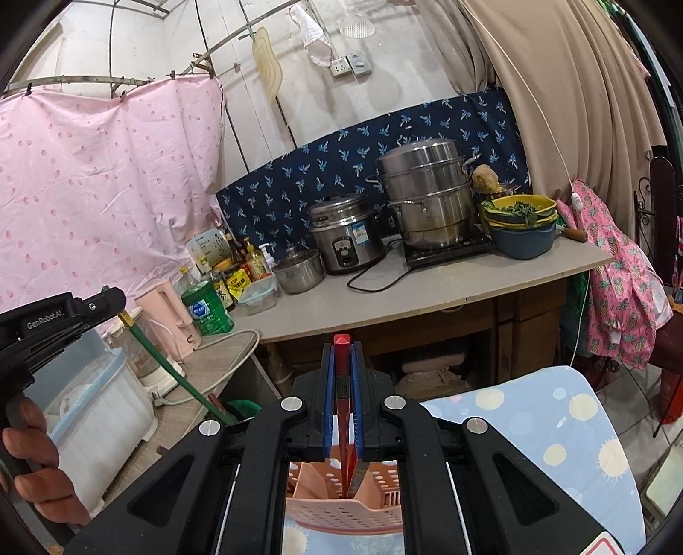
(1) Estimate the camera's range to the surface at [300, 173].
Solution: Around 1.076m.
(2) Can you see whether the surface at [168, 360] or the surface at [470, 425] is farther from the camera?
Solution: The surface at [168, 360] is further away.
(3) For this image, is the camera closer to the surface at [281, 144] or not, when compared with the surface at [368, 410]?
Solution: No
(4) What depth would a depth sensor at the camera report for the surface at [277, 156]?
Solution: Close to 1.157m.
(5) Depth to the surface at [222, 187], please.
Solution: 1.236m, roughly.
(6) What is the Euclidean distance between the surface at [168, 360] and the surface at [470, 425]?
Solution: My estimate is 0.778m.
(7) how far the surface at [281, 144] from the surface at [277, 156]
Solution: I'd say 0.066m.
